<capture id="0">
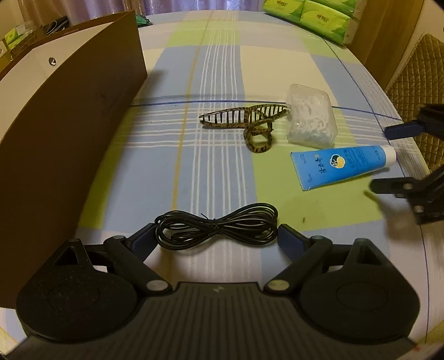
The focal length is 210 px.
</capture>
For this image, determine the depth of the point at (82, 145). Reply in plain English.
The z-distance from the camera to the point at (82, 145) is 16.6 centimeters.

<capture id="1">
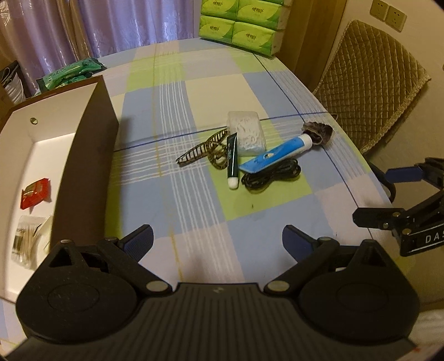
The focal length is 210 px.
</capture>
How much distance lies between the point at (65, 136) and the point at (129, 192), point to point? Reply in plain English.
From the point at (65, 136) to the point at (129, 192) it is 22.2 centimeters.

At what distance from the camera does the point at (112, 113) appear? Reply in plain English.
The point at (112, 113) lies at roughly 32.7 centimeters from the camera.

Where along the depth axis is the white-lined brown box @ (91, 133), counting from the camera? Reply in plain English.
The depth of the white-lined brown box @ (91, 133) is 24.2 centimeters.

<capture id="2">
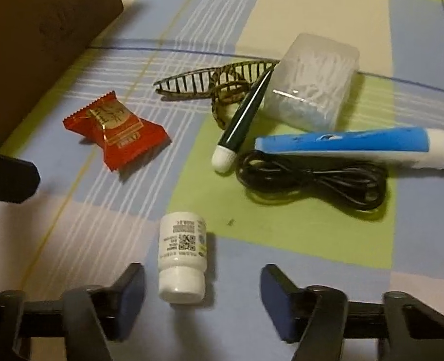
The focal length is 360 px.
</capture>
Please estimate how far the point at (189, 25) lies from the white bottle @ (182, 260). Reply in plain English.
Going straight from the point at (189, 25) to the white bottle @ (182, 260) covers 25.9 centimeters.

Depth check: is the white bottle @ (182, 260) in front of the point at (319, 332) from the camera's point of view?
No.

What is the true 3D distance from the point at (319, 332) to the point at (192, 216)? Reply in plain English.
The direct distance between the point at (319, 332) and the point at (192, 216) works out to 13.5 centimeters.

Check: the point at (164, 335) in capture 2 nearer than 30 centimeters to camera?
Yes.

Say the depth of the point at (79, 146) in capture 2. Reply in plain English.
Along the camera's viewing axis, the point at (79, 146) in capture 2 is 27.3 centimeters out.

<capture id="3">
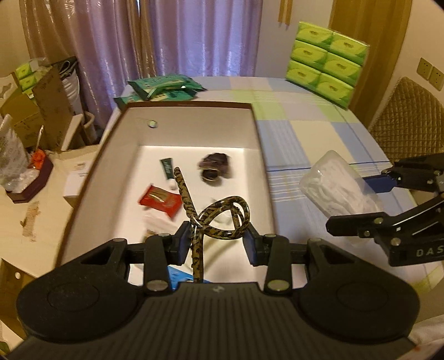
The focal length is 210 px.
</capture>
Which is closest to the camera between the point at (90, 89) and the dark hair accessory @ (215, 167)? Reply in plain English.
Checking the point at (90, 89) against the dark hair accessory @ (215, 167), the one with less depth is the dark hair accessory @ (215, 167).

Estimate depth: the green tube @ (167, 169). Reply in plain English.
The green tube @ (167, 169) lies at roughly 39.9 centimeters from the camera.

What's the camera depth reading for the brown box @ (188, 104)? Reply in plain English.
In this image, the depth of the brown box @ (188, 104) is roughly 37.0 centimeters.

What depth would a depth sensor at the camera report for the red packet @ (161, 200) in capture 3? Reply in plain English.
Along the camera's viewing axis, the red packet @ (161, 200) in capture 3 is 33.1 centimeters out.

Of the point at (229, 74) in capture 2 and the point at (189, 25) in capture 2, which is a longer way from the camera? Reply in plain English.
Between the point at (189, 25) in capture 2 and the point at (229, 74) in capture 2, the one that lies farther from the camera is the point at (189, 25) in capture 2.

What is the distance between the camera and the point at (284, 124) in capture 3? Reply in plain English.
The point at (284, 124) in capture 3 is at a depth of 52.9 centimeters.

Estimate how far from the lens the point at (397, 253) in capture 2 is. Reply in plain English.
Along the camera's viewing axis, the point at (397, 253) in capture 2 is 20.3 centimeters out.

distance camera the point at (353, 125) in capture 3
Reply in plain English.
The depth of the point at (353, 125) in capture 3 is 55.2 centimeters.

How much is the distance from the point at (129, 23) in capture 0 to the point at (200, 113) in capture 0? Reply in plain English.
Taking depth into account, the point at (129, 23) in capture 0 and the point at (200, 113) in capture 0 are 15.4 centimeters apart.

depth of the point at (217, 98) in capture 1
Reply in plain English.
The point at (217, 98) in capture 1 has a depth from the camera of 41.4 centimeters.

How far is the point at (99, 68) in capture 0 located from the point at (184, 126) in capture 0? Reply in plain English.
The point at (99, 68) in capture 0 and the point at (184, 126) in capture 0 sit about 11.7 centimeters from each other.

